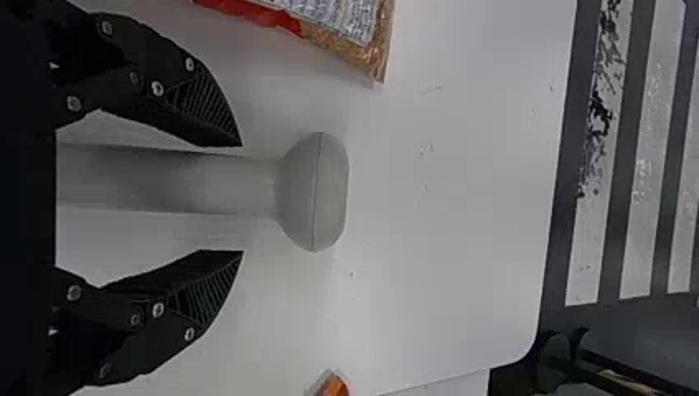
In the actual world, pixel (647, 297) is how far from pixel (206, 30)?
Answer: Approximately 3487 millimetres.
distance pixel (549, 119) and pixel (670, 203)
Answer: Approximately 3313 millimetres.
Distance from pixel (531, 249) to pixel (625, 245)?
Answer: Approximately 2582 millimetres.
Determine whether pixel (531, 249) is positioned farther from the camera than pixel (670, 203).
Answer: No.
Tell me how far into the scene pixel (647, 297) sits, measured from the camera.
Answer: Approximately 2686 millimetres.
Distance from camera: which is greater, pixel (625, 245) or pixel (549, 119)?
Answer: Pixel (625, 245).
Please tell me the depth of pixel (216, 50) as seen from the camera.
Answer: Approximately 213 millimetres.
